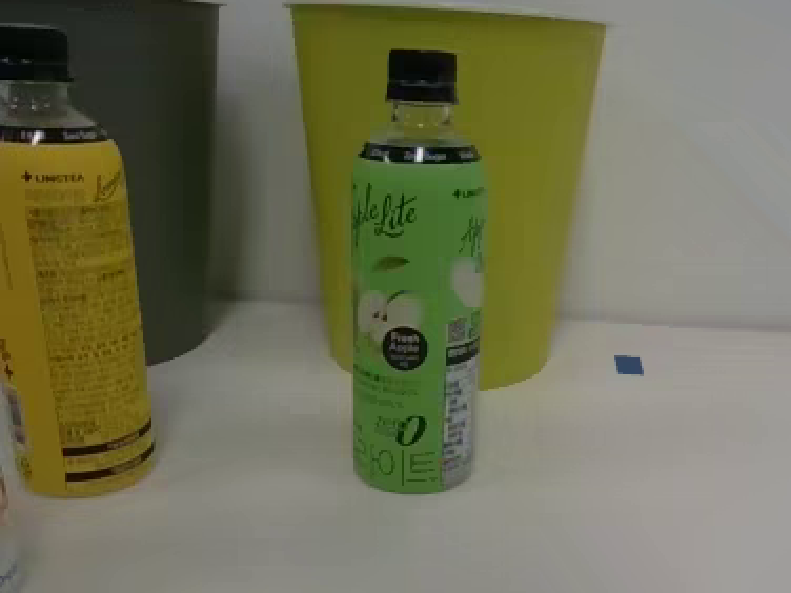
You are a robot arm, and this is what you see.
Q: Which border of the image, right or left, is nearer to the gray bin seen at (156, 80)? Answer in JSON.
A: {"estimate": "left"}
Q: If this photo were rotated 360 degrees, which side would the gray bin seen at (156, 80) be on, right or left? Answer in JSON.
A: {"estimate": "left"}
